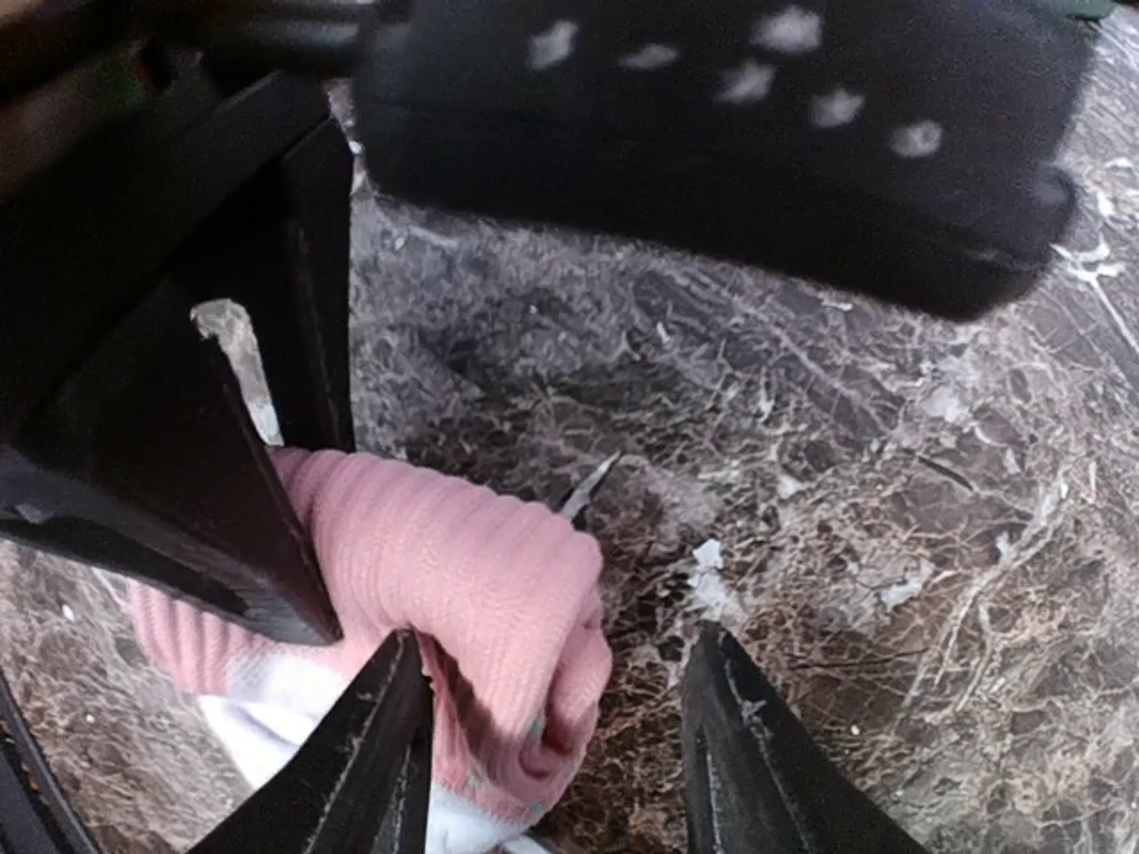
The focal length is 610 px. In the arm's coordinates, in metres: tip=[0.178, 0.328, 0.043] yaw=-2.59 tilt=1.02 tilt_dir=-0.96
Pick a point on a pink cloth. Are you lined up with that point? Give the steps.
Pink cloth: pixel (445, 559)
Going straight down, the gripper lands at: (555, 733)
Offset right in the picture: about -0.014 m
Offset up in the picture: about 0.024 m
Picture right, in the arm's axes = (cos(yaw), sin(yaw)) = (cos(-2.59), sin(-2.59)) = (-0.852, -0.524)
Picture up, in the arm's axes = (-sin(yaw), cos(yaw)) = (0.524, -0.852)
Move = offset right * picture right + offset up * picture up = -0.014 * (-0.852, -0.524) + 0.024 * (0.524, -0.852) = (0.025, -0.013) m
Target = tip + move = (0.178, 0.328) + (0.025, -0.013) = (0.203, 0.315) m
Distance to move = sqrt(0.025^2 + (-0.013)^2) = 0.028 m
Lined up (within 0.02 m)? 0.028 >= 0.02, so no
